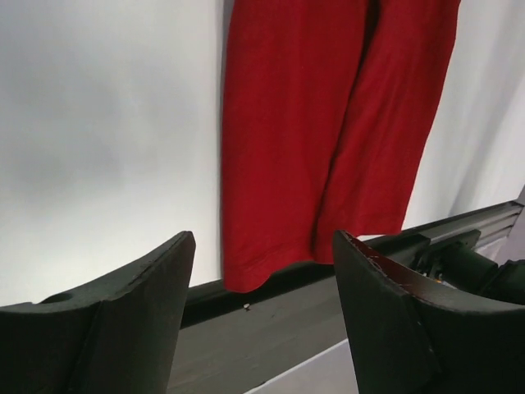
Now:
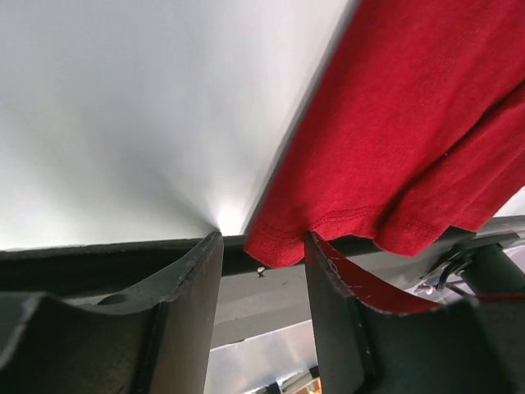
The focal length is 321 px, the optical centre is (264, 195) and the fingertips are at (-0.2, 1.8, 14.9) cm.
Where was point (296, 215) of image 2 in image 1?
[242, 253]
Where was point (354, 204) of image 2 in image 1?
[285, 239]
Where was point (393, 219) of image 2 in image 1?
[319, 241]
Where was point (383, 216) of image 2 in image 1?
[311, 242]
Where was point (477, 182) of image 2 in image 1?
[356, 200]
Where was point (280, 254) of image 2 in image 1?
[244, 281]
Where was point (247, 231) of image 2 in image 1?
[222, 276]
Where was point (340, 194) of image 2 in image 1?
[270, 234]
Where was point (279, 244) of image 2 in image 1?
[240, 274]
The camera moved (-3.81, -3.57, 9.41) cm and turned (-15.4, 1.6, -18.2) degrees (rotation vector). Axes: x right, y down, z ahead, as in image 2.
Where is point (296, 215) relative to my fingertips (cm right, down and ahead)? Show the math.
Match in image 1: (242, 253)
Lens distortion: small
Without the rotation = (242, 253) rotated by (15.4, -1.6, 18.2) degrees = (230, 156)
Disparity in x = 230 - 296 = -66 px
Pixels from centre = 230 - 264 = -34 px
Depth = (focal length * move right - pixels from centre * move ahead) / disparity = (321 * (-3.81) - (-34) * 9.41) / (-66) = (-1223.01 - (-319.94)) / (-66) = -903.07 / (-66) = 13.7 cm
Right of the camera = (x - centre x) * depth / focal length = (296 - 264) * 13.7 / 321 = 1.4 cm
Down from the camera = (y - centre y) * depth / focal length = (215 - 195) * 13.7 / 321 = 0.9 cm
Offset = (right, down, depth) - fingertips = (1.4, 0.9, 13.7) - (-0.2, 1.8, 14.9) = (1.6, -0.9, -1.2) cm
Would the fingertips close on that exact spot? maybe
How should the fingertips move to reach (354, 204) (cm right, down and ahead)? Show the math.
Match in image 1: (285, 239)
Lens distortion: small
Without the rotation = (285, 239) rotated by (15.4, -1.6, 18.2) degrees = (275, 157)
Disparity in x = 275 - 354 = -79 px
Pixels from centre = 275 - 264 = 11 px
Depth = (focal length * move right - pixels from centre * move ahead) / disparity = (321 * (-3.81) - 11 * 9.41) / (-79) = (-1223.01 - 103.51) / (-79) = -1326.52 / (-79) = 16.8 cm
Right of the camera = (x - centre x) * depth / focal length = (354 - 264) * 16.8 / 321 = 4.7 cm
Down from the camera = (y - centre y) * depth / focal length = (204 - 195) * 16.8 / 321 = 0.5 cm
Offset = (right, down, depth) - fingertips = (4.7, 0.5, 16.8) - (-0.2, 1.8, 14.9) = (4.9, -1.3, 1.9) cm
Would the fingertips close on that exact spot? no
